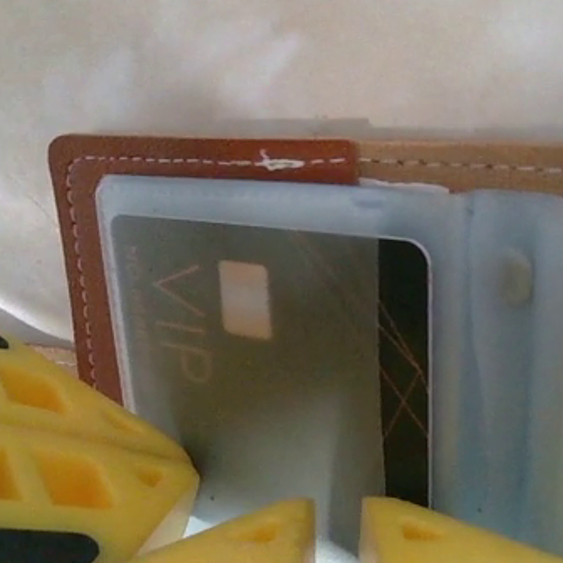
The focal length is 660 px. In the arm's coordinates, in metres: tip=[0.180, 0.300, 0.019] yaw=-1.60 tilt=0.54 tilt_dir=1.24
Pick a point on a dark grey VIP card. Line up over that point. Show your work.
Dark grey VIP card: at (275, 344)
Where the gripper would land: (344, 526)
Gap right in the picture ~ -0.011 m
Gap up in the picture ~ 0.026 m
Picture right, in the arm's axes = (cos(yaw), sin(yaw)) = (cos(-1.60), sin(-1.60)) = (-0.029, -1.000)
Picture up, in the arm's axes = (-sin(yaw), cos(yaw)) = (1.000, -0.029)
Move = gap right * picture right + gap up * picture up = -0.011 * (-0.029, -1.000) + 0.026 * (1.000, -0.029) = (0.026, 0.010) m
Target = tip + move = (0.180, 0.300) + (0.026, 0.010) = (0.206, 0.310) m
Distance to move = sqrt(0.026**2 + 0.010**2) = 0.028 m
Lined up before moving (within 0.02 m)? 0.028 >= 0.02, so no
